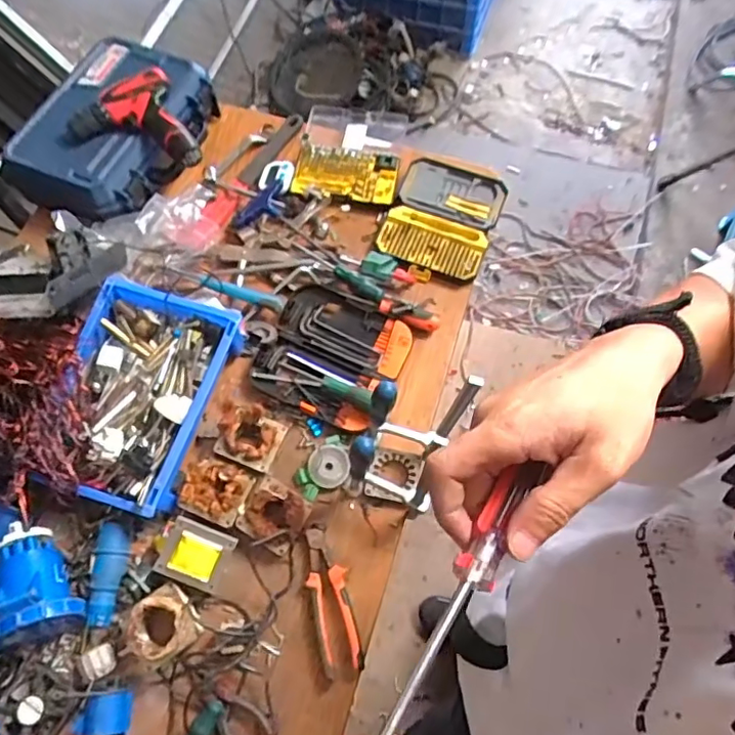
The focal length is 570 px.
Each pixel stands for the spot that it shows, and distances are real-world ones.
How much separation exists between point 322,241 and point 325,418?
349mm

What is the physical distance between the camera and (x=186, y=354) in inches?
33.25

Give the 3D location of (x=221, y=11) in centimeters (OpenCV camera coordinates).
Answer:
(-54.9, -133.9, 215.9)

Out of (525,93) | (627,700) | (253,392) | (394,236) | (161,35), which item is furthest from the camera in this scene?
(525,93)

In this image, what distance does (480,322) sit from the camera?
1.848m

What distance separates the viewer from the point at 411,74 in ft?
8.175

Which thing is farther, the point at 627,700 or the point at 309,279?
the point at 309,279

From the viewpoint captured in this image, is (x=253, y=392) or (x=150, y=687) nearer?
(x=150, y=687)

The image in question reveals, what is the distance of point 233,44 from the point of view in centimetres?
223.5

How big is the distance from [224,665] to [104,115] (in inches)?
35.54

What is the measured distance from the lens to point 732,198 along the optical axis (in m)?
2.152

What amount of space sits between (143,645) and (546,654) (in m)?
0.541

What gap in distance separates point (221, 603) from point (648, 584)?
0.612 m

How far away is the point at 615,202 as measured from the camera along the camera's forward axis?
220.4 centimetres

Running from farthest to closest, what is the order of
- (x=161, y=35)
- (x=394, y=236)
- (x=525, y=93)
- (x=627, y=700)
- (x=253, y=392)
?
(x=525, y=93), (x=161, y=35), (x=394, y=236), (x=253, y=392), (x=627, y=700)

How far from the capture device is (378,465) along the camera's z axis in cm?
85.9

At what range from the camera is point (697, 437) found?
0.427m

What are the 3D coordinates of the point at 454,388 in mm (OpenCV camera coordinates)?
(260, 63, 1725)

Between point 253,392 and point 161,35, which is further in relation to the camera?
point 161,35

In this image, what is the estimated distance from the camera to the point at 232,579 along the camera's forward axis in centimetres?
78.6

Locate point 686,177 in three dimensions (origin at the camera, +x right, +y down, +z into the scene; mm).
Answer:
(1181, -703, 2124)

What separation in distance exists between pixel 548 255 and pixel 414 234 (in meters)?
1.148

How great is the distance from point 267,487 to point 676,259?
176.0 centimetres
